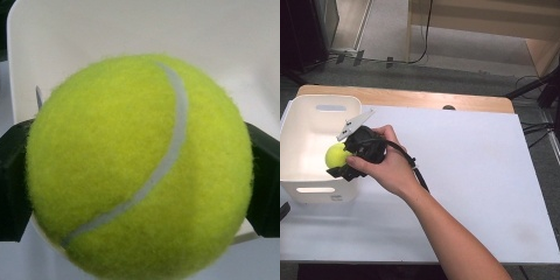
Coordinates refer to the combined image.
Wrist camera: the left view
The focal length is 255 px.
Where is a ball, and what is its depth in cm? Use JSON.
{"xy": [139, 167], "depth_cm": 6.0}
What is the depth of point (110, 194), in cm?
6.0
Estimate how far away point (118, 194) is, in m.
0.060
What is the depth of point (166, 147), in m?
0.061
